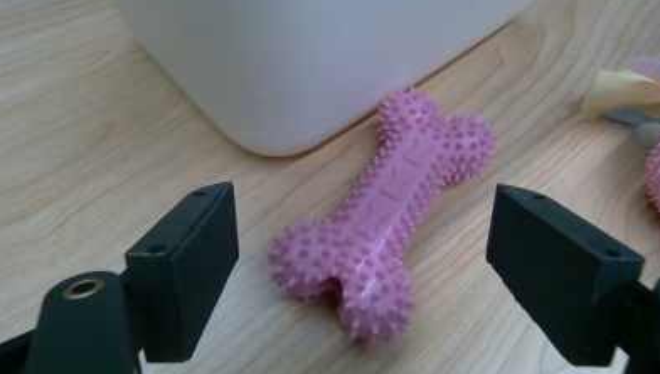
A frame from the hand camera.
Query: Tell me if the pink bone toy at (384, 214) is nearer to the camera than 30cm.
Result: Yep
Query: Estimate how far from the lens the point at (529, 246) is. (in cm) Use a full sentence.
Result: The point at (529, 246) is at a depth of 8.2cm.
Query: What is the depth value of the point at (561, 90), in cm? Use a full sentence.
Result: Along the camera's viewing axis, the point at (561, 90) is 22.6cm out.
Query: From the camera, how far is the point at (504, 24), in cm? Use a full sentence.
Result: Looking through the camera, the point at (504, 24) is about 24.2cm away.
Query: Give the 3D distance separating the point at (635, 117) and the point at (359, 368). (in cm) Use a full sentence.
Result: The straight-line distance between the point at (635, 117) and the point at (359, 368) is 20.0cm.
